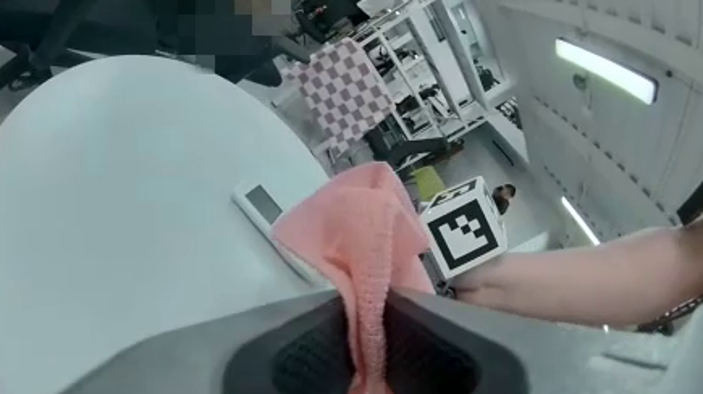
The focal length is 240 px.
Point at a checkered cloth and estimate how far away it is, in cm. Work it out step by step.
Location: (348, 99)
Endpoints: (317, 52), (368, 130)
Size in the image = √((368 - 317)² + (130 - 52)²) = 93 px
Actual size ≈ 70.1 cm
Depth = focal length · actual size / size in the image = 240 · 70.1 / 93 = 180.9 cm
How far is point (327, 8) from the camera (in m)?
2.812
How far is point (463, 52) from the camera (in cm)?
316.8
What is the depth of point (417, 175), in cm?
400.1
